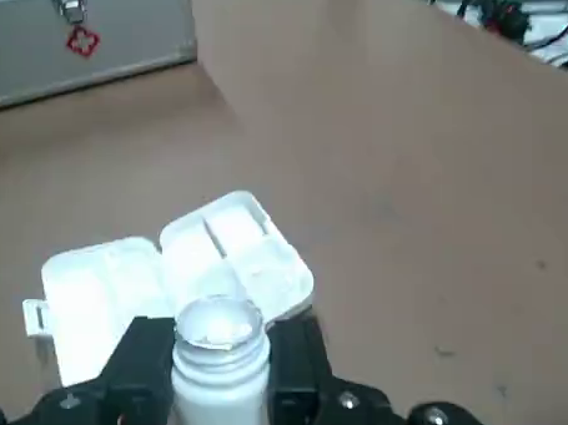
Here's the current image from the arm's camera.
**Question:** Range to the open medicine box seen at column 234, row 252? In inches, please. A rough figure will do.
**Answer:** It's roughly 13 in from the lens.

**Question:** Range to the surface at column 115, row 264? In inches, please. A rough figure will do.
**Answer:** It's roughly 13 in from the lens.

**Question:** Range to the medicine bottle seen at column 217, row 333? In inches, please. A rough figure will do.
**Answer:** It's roughly 5 in from the lens.

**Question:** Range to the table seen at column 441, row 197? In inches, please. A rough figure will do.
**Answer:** It's roughly 15 in from the lens.

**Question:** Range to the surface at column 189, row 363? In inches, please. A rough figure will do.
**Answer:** It's roughly 5 in from the lens.

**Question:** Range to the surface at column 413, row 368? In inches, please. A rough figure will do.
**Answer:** It's roughly 11 in from the lens.

